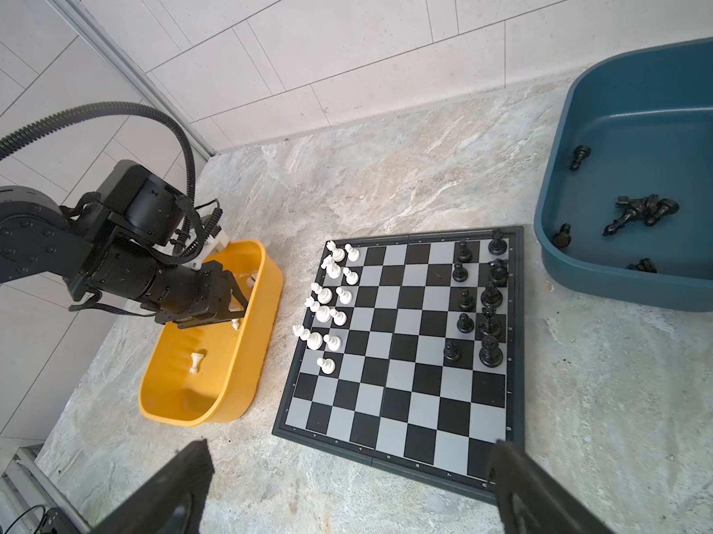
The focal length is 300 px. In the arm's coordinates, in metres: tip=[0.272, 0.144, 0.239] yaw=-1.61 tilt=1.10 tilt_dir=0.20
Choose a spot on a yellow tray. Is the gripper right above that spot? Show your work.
Yellow tray: pixel (184, 399)
Going straight down, the gripper lands at: (451, 483)
Error right in the image ≈ -0.368 m
Error up in the image ≈ 0.111 m
Image right, in the arm's axes = (cos(yaw), sin(yaw)) = (cos(-1.61), sin(-1.61)) = (-0.039, -0.999)
Image up, in the arm's axes = (-sin(yaw), cos(yaw)) = (0.999, -0.039)
Move = error right * image right + error up * image up = -0.368 * (-0.039, -0.999) + 0.111 * (0.999, -0.039) = (0.125, 0.363) m
Target = tip + move = (0.272, 0.144) + (0.125, 0.363) = (0.397, 0.507) m
Distance to move = sqrt(0.125^2 + 0.363^2) = 0.384 m
Lined up (within 0.02 m)? 0.384 >= 0.02, so no
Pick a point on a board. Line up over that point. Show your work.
Board: pixel (410, 412)
Going straight down, the gripper lands at: (451, 483)
Error right in the image ≈ -0.028 m
Error up in the image ≈ 0.055 m
Image right, in the arm's axes = (cos(yaw), sin(yaw)) = (cos(-1.61), sin(-1.61)) = (-0.039, -0.999)
Image up, in the arm's axes = (-sin(yaw), cos(yaw)) = (0.999, -0.039)
Move = error right * image right + error up * image up = -0.028 * (-0.039, -0.999) + 0.055 * (0.999, -0.039) = (0.056, 0.026) m
Target = tip + move = (0.272, 0.144) + (0.056, 0.026) = (0.328, 0.170) m
Distance to move = sqrt(0.056^2 + 0.026^2) = 0.062 m
Already lined up (within 0.02 m)? 0.062 >= 0.02, so no
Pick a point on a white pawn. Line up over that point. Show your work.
White pawn: pixel (338, 316)
Going straight down, the gripper lands at: (451, 483)
Error right in the image ≈ -0.098 m
Error up in the image ≈ 0.163 m
Image right, in the arm's axes = (cos(yaw), sin(yaw)) = (cos(-1.61), sin(-1.61)) = (-0.039, -0.999)
Image up, in the arm's axes = (-sin(yaw), cos(yaw)) = (0.999, -0.039)
Move = error right * image right + error up * image up = -0.098 * (-0.039, -0.999) + 0.163 * (0.999, -0.039) = (0.167, 0.092) m
Target = tip + move = (0.272, 0.144) + (0.167, 0.092) = (0.439, 0.236) m
Distance to move = sqrt(0.167^2 + 0.092^2) = 0.191 m
Already lined up (within 0.02 m)? 0.191 >= 0.02, so no
